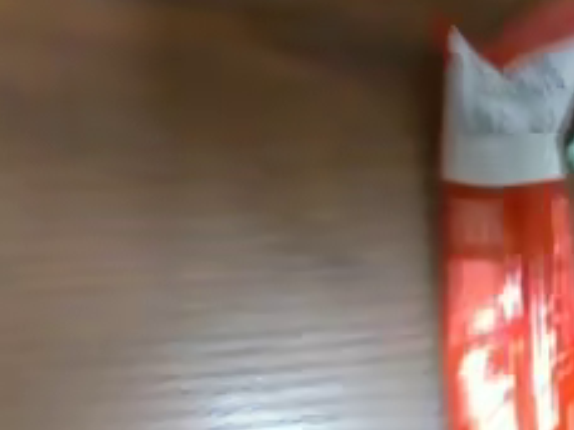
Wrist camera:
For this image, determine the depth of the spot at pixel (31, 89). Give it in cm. Roughly 14.7 centimeters.
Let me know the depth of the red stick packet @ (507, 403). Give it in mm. Roughly 138 millimeters.
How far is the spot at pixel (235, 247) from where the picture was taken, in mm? Roughly 150 millimeters.
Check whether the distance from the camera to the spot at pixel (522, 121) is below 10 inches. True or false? True.
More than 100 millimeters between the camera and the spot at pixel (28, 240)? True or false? True.
